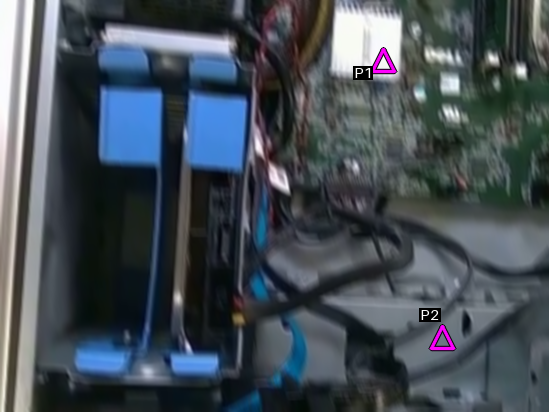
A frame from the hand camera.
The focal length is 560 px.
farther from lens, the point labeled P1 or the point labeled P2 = the point labeled P1
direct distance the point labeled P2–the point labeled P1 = 17.6 cm
